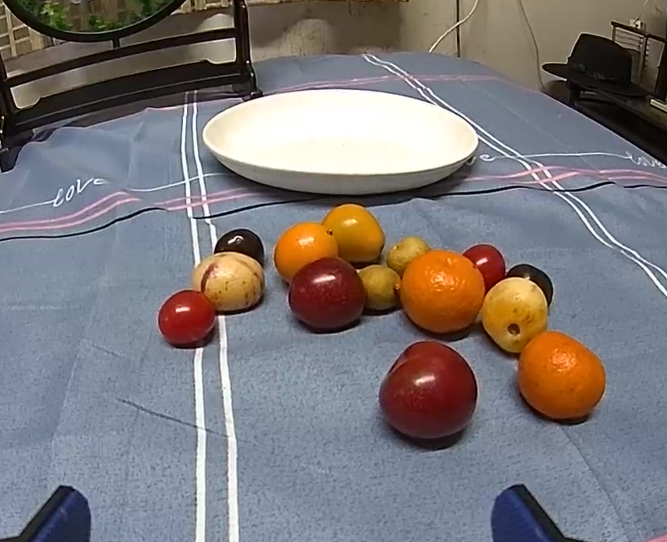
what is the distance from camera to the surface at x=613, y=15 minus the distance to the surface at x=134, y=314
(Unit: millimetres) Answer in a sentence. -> Depth difference is 1043 mm.
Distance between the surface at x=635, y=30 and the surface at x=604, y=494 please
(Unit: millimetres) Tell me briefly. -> Around 1607 mm.
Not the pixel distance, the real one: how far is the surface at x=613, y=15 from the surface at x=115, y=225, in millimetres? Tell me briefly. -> Straight line: 1713 mm.
